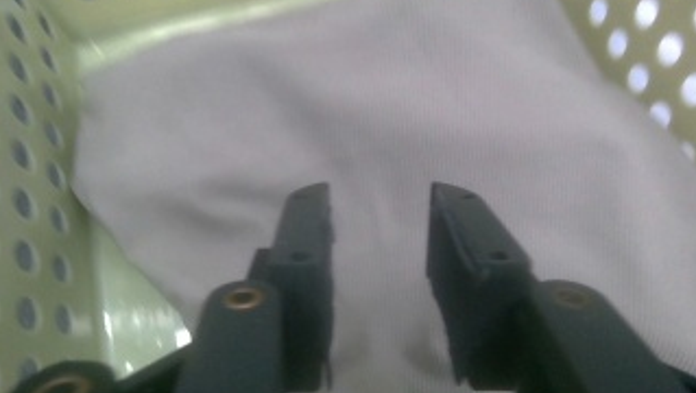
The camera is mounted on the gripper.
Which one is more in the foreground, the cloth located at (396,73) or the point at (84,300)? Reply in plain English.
Of the two, the cloth located at (396,73) and the point at (84,300), the one nearest the camera is the point at (84,300).
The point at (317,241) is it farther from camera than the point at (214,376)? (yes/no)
yes
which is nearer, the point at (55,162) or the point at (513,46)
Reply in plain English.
Of the point at (513,46) and the point at (55,162), the one nearer the lens is the point at (55,162).
